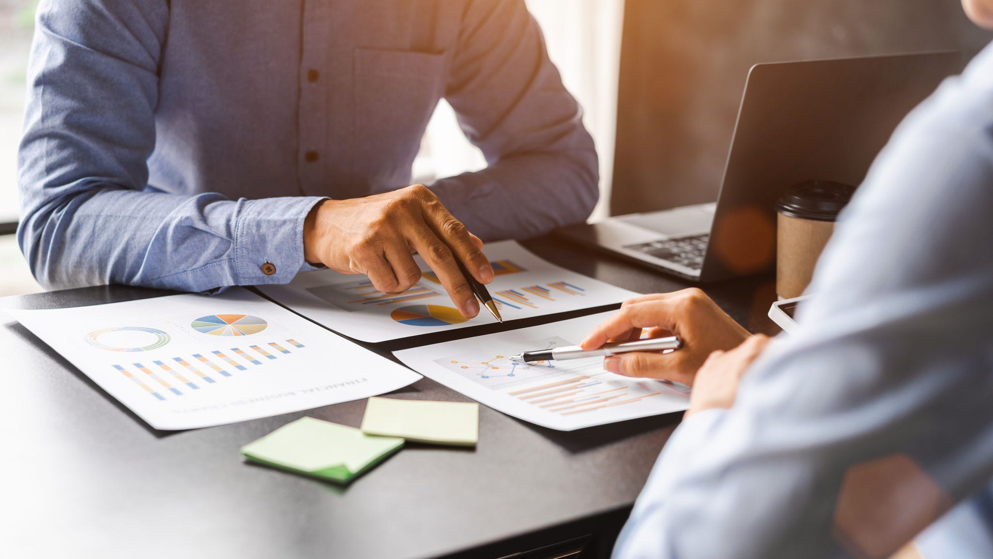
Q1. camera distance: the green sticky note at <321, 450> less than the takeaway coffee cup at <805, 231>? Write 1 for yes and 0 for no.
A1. 1

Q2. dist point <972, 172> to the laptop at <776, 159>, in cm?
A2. 51.9 cm

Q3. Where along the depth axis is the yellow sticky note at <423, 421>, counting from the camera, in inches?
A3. 30.2 in

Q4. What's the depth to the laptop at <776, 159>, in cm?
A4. 106.5 cm

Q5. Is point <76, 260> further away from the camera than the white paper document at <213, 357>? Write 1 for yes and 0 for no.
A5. 1

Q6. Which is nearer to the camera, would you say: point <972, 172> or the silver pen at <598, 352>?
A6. Point <972, 172>

